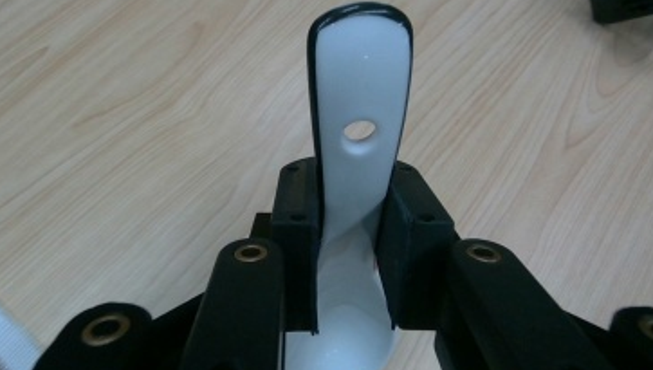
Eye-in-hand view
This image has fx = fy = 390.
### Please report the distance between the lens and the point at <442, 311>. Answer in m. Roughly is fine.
Approximately 0.08m.

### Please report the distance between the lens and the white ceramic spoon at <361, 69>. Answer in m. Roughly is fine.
Approximately 0.08m.

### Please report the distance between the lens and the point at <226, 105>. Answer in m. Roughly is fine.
Approximately 0.23m.

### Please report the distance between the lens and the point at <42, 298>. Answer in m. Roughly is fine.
Approximately 0.18m.

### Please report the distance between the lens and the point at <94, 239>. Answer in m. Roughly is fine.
Approximately 0.19m.

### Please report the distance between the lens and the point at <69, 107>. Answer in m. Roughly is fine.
Approximately 0.22m.

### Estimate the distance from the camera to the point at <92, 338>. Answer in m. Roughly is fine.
Approximately 0.06m.

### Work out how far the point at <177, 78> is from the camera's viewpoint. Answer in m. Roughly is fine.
Approximately 0.23m.

